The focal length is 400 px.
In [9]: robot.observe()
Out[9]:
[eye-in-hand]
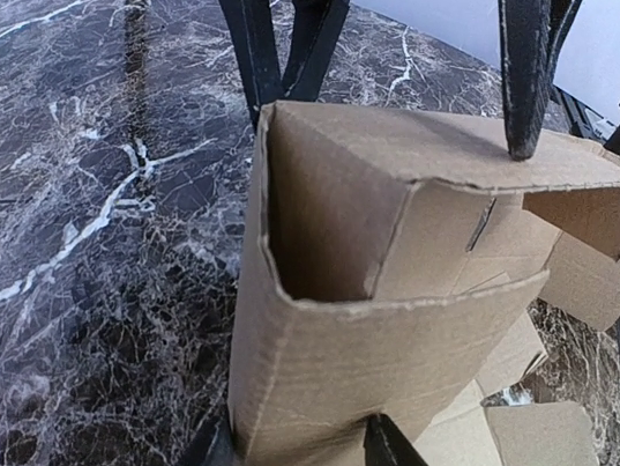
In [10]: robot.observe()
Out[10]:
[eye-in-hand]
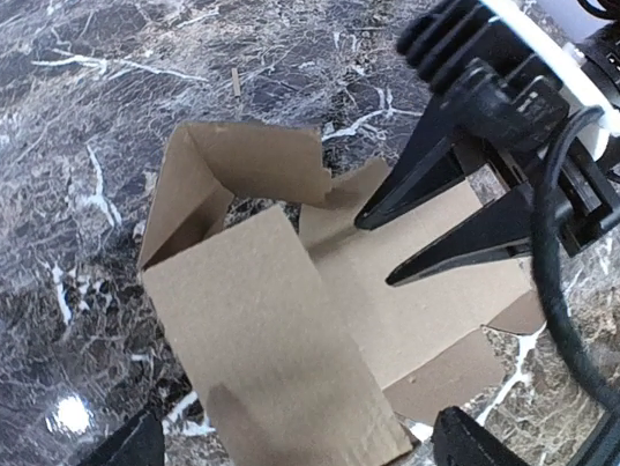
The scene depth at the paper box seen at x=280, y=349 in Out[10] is 133 mm.
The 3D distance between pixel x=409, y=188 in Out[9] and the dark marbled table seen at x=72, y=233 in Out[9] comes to 175 mm.
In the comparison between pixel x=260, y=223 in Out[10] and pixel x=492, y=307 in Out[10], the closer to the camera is pixel x=260, y=223 in Out[10].
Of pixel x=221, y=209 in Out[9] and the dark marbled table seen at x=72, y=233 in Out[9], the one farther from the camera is pixel x=221, y=209 in Out[9].
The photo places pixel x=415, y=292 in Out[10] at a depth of 263 mm.
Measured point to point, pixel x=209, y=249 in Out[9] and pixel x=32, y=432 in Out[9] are 116 mm apart.
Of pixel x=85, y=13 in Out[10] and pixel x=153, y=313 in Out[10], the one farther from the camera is pixel x=85, y=13 in Out[10].
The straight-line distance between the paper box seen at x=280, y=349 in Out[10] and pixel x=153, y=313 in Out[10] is 129 mm.
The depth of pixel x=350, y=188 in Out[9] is 60 mm.
